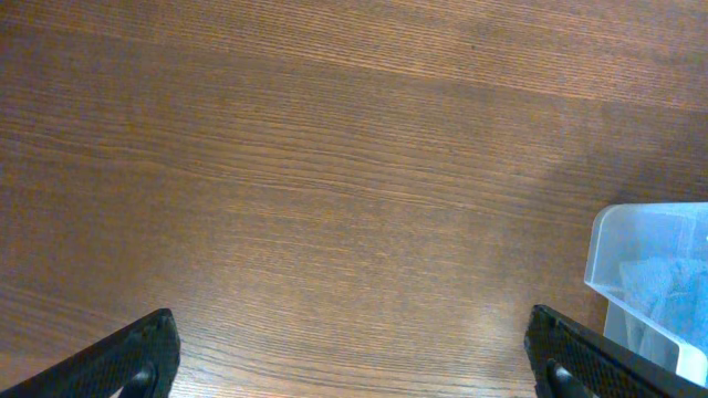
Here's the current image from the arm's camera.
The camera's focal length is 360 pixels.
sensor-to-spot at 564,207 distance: 12 inches.
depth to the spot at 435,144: 12 inches.
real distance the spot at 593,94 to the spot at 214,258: 14 inches.
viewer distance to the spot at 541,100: 12 inches.
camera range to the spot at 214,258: 12 inches.
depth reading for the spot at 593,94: 12 inches.
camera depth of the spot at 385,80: 12 inches.
